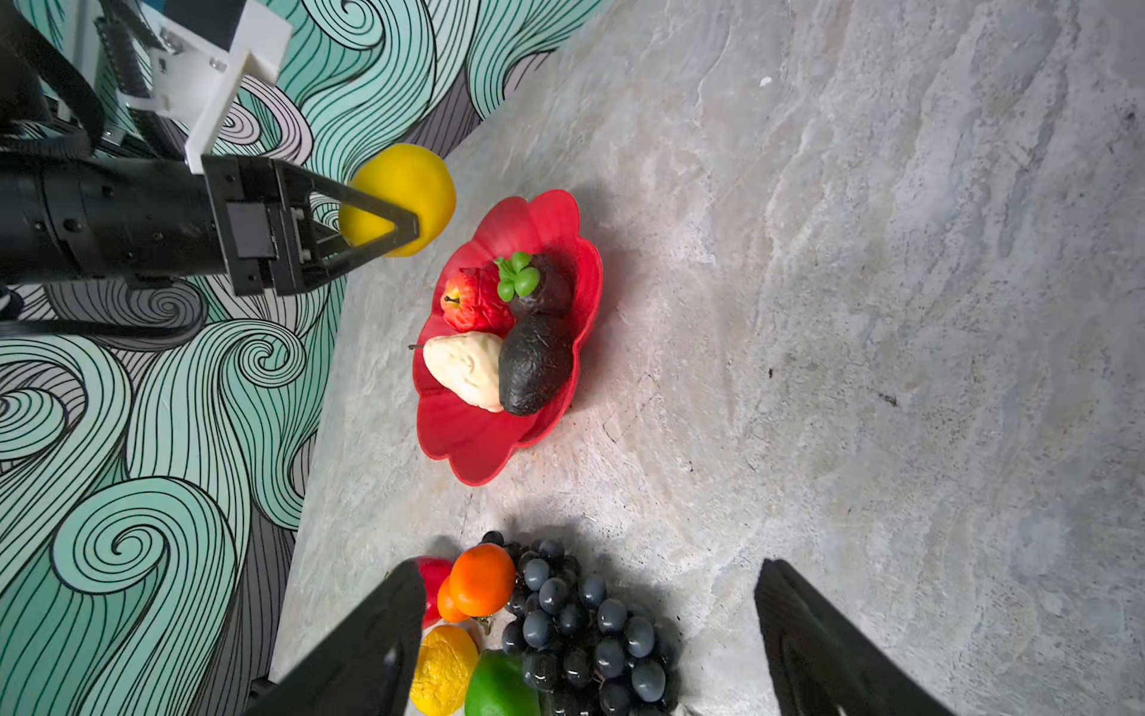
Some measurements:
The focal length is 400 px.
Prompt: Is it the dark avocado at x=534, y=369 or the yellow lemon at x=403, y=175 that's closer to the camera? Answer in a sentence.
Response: Weighing the dark avocado at x=534, y=369 against the yellow lemon at x=403, y=175 for camera distance, the nearer is the yellow lemon.

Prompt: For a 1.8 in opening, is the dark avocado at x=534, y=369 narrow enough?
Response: No.

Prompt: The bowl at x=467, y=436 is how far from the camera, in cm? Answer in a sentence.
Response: Relative to the camera, the bowl at x=467, y=436 sits at a depth of 38.0 cm.

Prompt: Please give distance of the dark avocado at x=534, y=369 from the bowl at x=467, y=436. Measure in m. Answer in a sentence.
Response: The 3D distance between the dark avocado at x=534, y=369 and the bowl at x=467, y=436 comes to 0.118 m.

